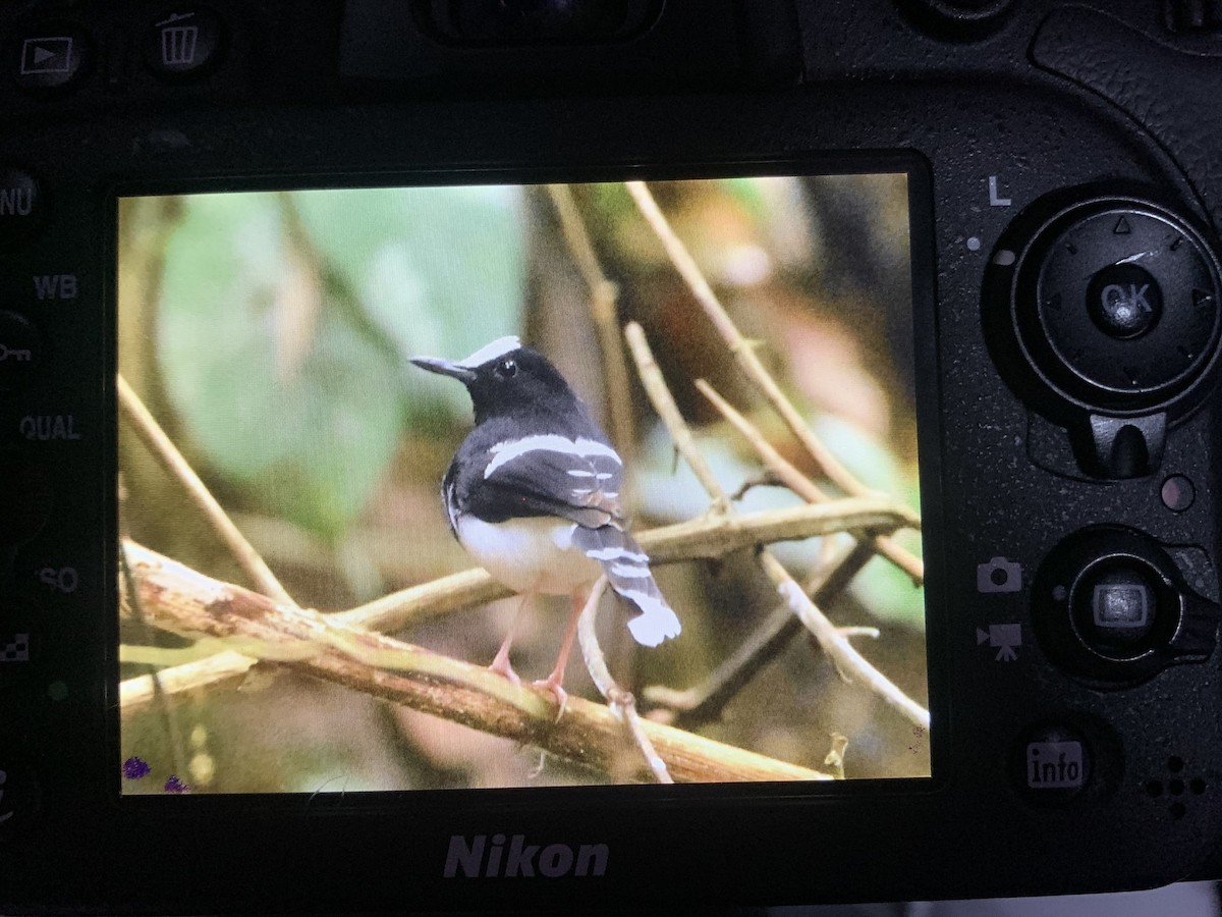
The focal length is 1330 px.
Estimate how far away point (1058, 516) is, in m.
0.11
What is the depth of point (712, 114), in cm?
11.0
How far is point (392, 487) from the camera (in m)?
0.11
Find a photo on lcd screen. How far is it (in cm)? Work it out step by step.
Location: (518, 485)
Opposite edges: (121, 497), (915, 473)
Size in the image = √((915 − 121)² + (497 − 473)²) = 794 px
True size ≈ 6.5 cm
Depth = focal length × true size / size in the image = 1330 × 6.5 / 794 = 10.9 cm
